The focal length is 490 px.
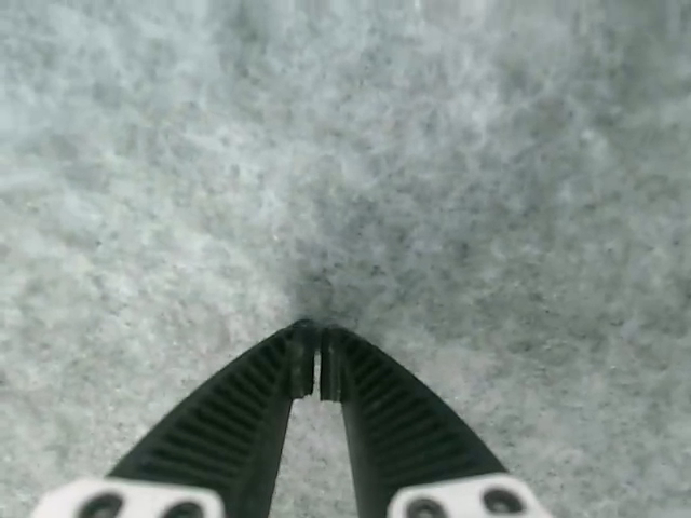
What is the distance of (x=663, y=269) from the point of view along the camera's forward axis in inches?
4.35

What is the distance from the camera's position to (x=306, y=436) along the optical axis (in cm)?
13.2

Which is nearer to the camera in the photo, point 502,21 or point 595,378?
point 502,21

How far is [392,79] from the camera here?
94mm

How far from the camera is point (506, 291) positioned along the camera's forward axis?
11.3cm

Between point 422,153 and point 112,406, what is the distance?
10.2 centimetres

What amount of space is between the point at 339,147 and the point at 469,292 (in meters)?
0.045

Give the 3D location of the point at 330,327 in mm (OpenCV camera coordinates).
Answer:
(-6, 16, 118)

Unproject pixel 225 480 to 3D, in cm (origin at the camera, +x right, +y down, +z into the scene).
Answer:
(-2.1, 3.6, 7.9)

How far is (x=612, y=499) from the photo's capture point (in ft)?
0.463

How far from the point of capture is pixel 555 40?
0.091 m

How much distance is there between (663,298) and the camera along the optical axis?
0.114m

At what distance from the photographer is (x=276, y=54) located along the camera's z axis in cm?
9.3

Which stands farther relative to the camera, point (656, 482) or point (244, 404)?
point (656, 482)

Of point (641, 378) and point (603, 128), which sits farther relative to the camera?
point (641, 378)

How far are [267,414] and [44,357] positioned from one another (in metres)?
0.067

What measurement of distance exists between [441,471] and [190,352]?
69mm

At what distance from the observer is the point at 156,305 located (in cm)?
11.6

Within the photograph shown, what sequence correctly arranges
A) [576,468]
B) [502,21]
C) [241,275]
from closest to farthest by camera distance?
[502,21] → [241,275] → [576,468]

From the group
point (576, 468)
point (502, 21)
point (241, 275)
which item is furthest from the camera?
point (576, 468)

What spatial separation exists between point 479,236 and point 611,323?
40mm

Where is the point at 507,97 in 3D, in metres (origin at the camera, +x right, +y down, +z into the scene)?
(0.030, -0.032, 0.095)

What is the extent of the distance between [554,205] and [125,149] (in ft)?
0.296
